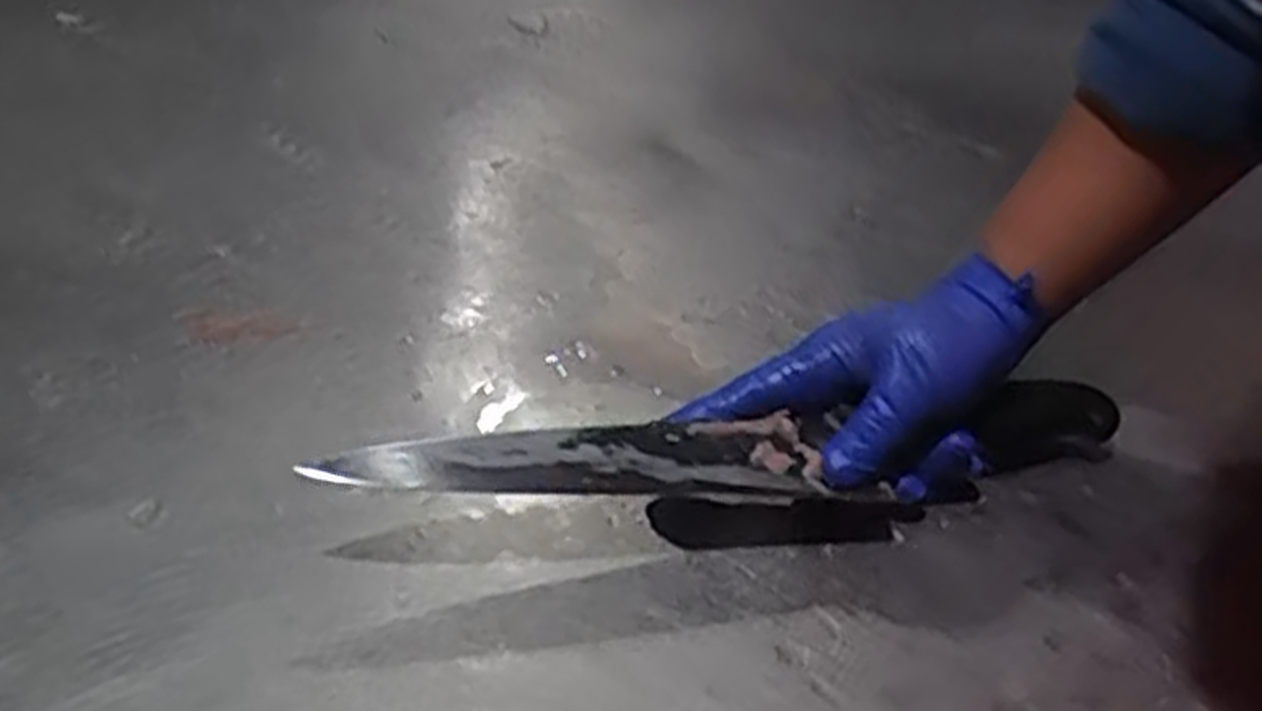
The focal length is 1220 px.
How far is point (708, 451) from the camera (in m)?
0.51
